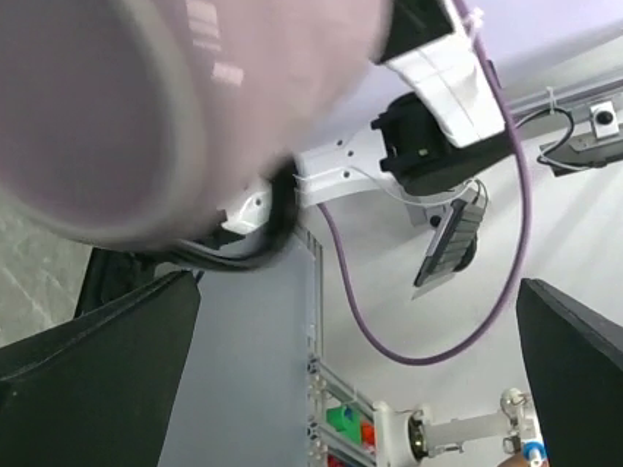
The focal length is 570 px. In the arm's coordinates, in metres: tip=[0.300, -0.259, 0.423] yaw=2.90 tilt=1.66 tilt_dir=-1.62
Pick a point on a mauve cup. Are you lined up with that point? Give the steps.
Mauve cup: pixel (135, 31)
Spot straight below the gripper: left of the picture
Gap right in the picture ≈ -0.081 m (as if seen from straight overhead; perspective puts the point's pixel right of the landing spot)
Gap up in the picture ≈ -0.016 m
Picture right, in the arm's axes = (cos(yaw), sin(yaw)) = (cos(2.90), sin(2.90)) = (-0.971, 0.239)
Picture up, in the arm's axes = (-sin(yaw), cos(yaw)) = (-0.239, -0.971)
Move = gap right · picture right + gap up · picture up = -0.081 · (-0.971, 0.239) + (-0.016) · (-0.239, -0.971) = (0.082, -0.004) m
Goal = tip + move = (0.300, -0.259) + (0.082, -0.004) = (0.382, -0.263) m
Length of the move = √(0.082² + (-0.004)²) = 0.082 m
Lined up (within 0.02 m)? 0.082 ≥ 0.02, so no
